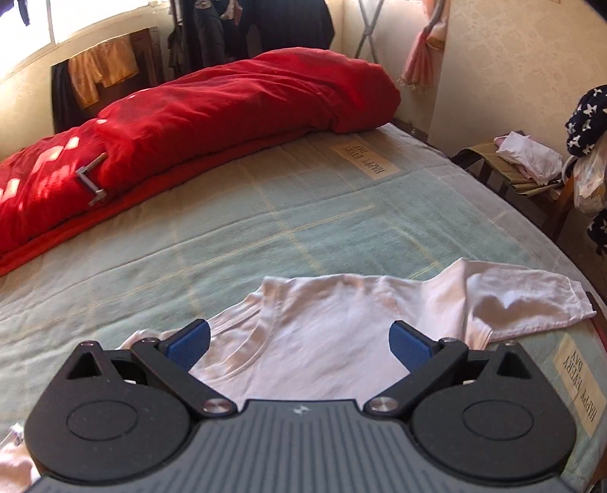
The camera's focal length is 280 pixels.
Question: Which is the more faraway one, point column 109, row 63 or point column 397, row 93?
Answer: Point column 109, row 63.

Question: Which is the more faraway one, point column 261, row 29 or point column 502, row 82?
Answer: Point column 261, row 29.

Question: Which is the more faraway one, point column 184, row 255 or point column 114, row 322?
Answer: Point column 184, row 255.

